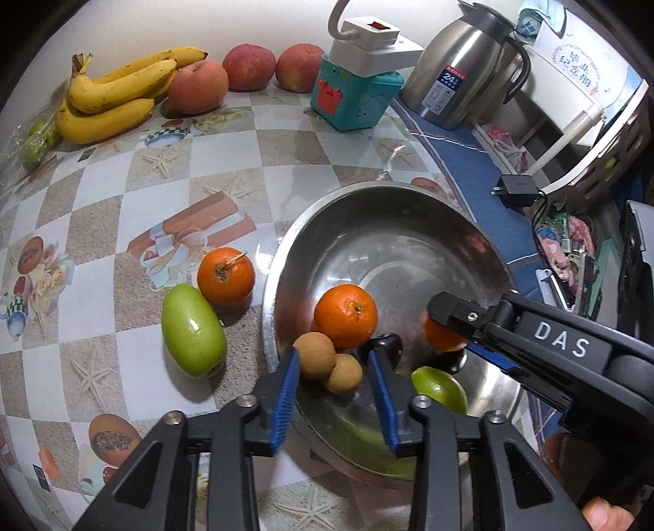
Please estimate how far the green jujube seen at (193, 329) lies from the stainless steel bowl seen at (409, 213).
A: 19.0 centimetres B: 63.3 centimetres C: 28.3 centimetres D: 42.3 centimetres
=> A
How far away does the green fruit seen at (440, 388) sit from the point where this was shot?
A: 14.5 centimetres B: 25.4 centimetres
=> A
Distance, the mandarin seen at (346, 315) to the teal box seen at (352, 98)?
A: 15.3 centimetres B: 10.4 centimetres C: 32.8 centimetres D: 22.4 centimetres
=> D
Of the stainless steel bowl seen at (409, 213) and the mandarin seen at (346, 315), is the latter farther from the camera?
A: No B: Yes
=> A
